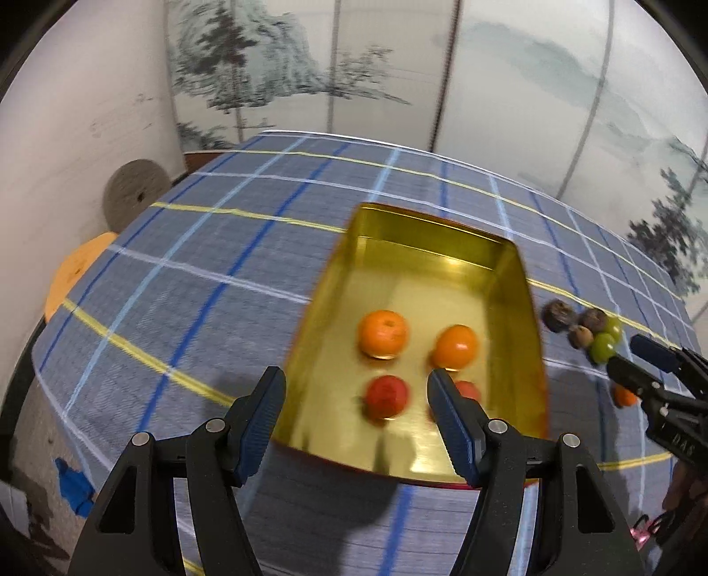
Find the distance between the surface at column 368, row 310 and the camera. ~0.240 meters
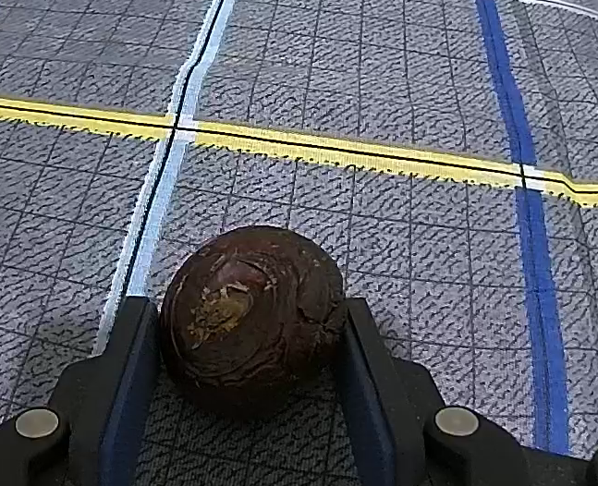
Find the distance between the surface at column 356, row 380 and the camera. ~0.097 meters
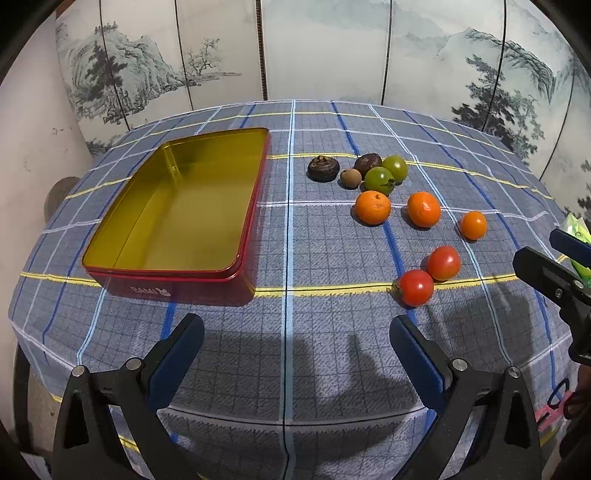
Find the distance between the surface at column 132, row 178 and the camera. ~0.226 meters
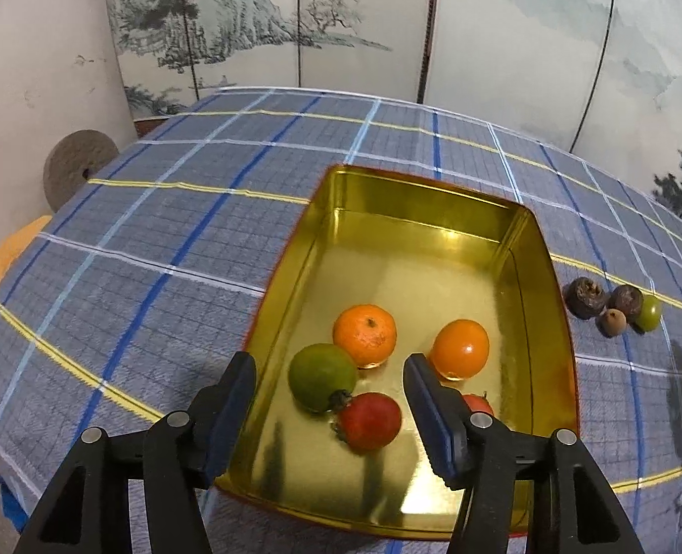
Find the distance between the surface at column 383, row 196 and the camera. ~0.253 meters
